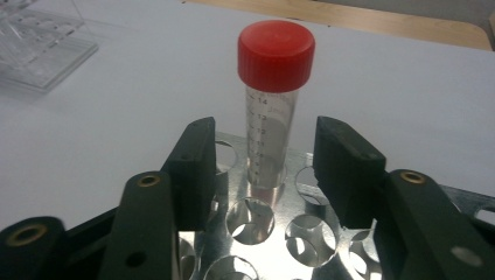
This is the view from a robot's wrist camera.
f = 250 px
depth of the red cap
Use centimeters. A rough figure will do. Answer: 7 centimetres
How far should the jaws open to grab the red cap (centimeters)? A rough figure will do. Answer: 2 centimetres
